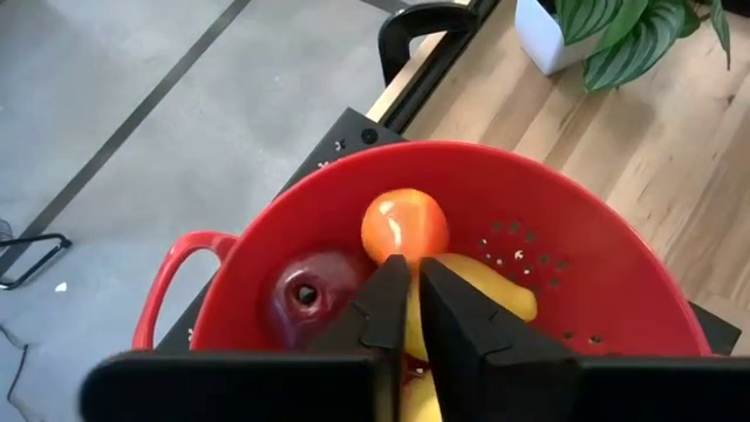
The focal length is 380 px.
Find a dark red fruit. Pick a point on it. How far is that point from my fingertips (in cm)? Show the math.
Where the fingertips would meet: at (412, 281), depth: about 11.0 cm
Dark red fruit: at (319, 281), depth: about 12.2 cm
Ahead = object depth - fingertip depth = 12.2 - 11.0 = 1.2 cm
Right of the fingertips: about -2.9 cm
Down from the fingertips: about 0.3 cm
Total distance = sqrt(ahead^2 + right^2 + down^2) = sqrt(1.2^2 + (-2.9)^2 + 0.3^2) = 3.2 cm
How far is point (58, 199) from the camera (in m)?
1.45
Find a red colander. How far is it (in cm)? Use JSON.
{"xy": [530, 223], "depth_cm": 14.0}
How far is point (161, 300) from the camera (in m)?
0.13
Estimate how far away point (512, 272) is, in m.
0.15
